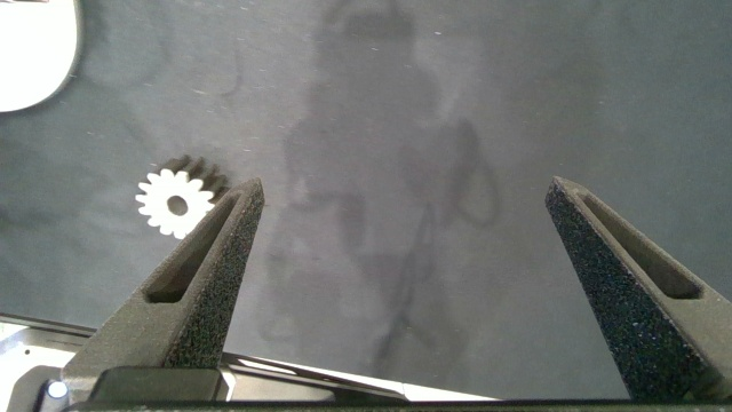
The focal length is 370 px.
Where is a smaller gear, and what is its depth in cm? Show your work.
Position in the image: (184, 188)
Opposite edges: (149, 225), (204, 163)
Apparent span = √((204 - 149)² + (225 - 163)²) = 83 px
Actual span ≈ 5.4 cm
Distance from the camera = focal length × actual span / apparent span = 370 × 5.4 / 83 = 24.1 cm
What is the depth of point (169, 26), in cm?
22.2
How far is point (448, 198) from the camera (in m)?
0.274
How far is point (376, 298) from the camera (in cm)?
31.4
